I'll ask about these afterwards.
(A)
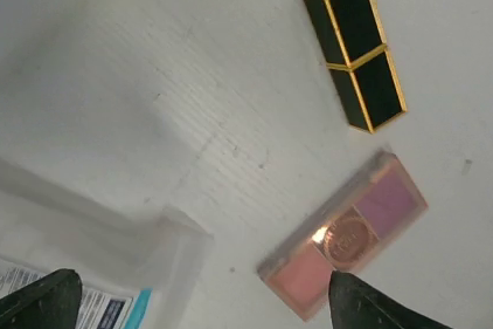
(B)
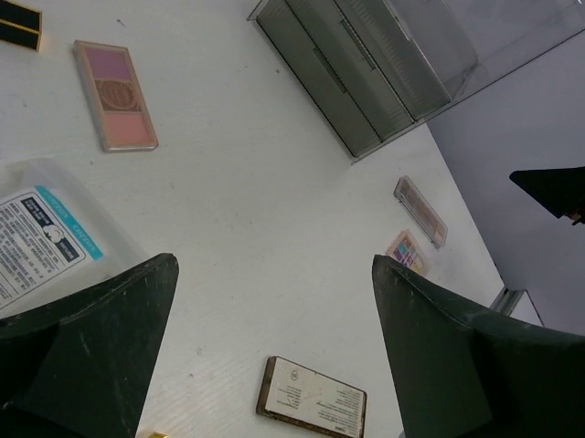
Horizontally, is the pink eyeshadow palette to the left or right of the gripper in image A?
right
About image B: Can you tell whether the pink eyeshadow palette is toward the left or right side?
left
